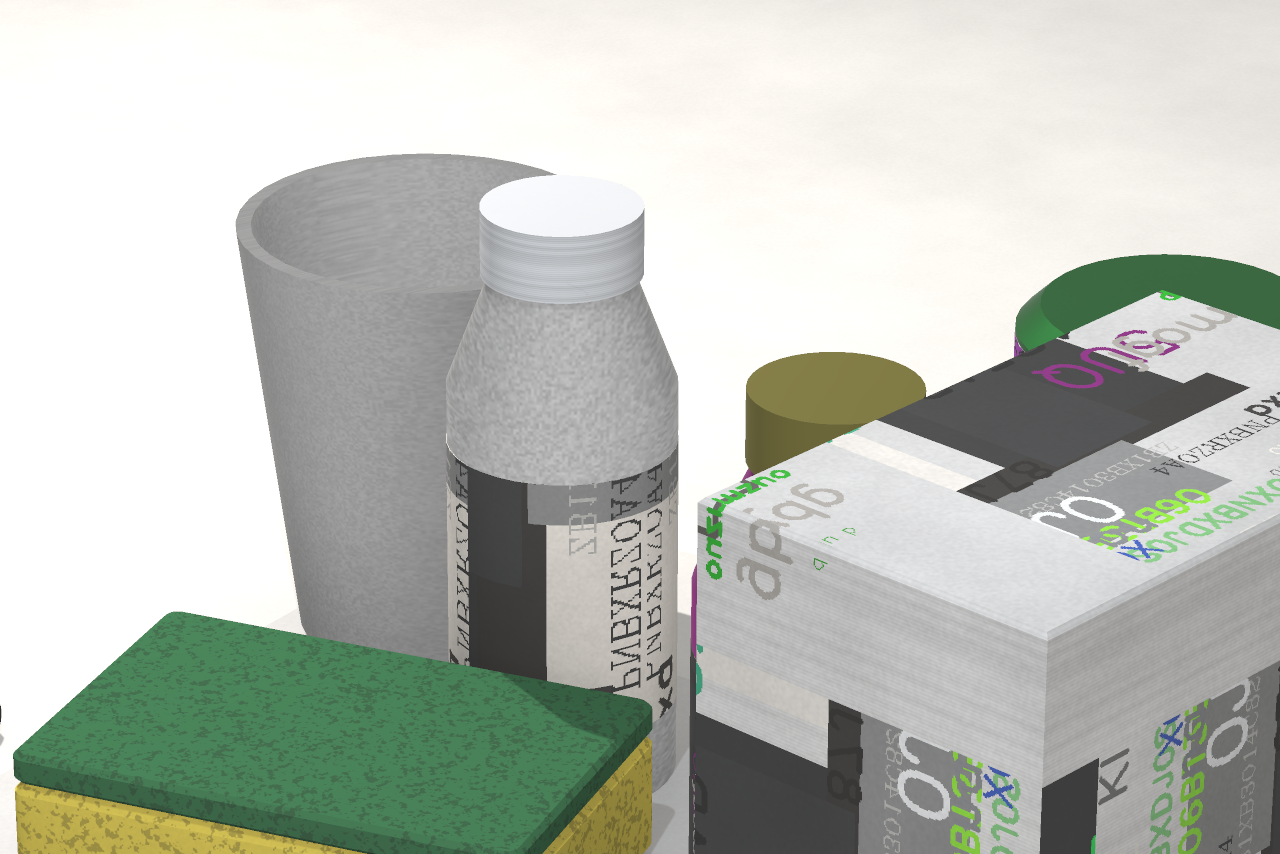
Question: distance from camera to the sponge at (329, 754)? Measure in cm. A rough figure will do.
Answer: 99 cm.

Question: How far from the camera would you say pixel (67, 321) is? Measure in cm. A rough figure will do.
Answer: 125 cm.

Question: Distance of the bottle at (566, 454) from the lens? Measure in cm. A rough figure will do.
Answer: 100 cm.

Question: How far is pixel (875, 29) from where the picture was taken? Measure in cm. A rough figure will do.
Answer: 142 cm.

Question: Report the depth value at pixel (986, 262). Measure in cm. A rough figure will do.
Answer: 128 cm.

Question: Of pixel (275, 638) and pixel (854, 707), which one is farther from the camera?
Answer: Pixel (275, 638).

